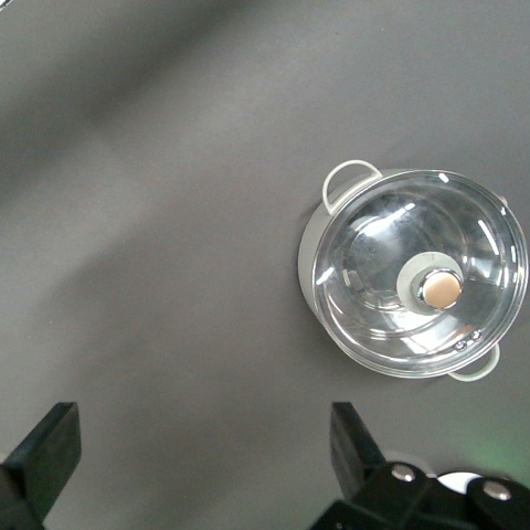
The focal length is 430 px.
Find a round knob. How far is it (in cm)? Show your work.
Pixel: (441, 286)
Opposite edges: (419, 289), (460, 289)
Size in the image = 460 - 419 = 41 px
Real size ≈ 3.9 cm
Distance from the camera = focal length * real size / size in the image = 430 * 3.9 / 41 = 40.9 cm
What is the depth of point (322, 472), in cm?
67.1
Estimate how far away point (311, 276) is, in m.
0.491
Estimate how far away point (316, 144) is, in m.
0.585
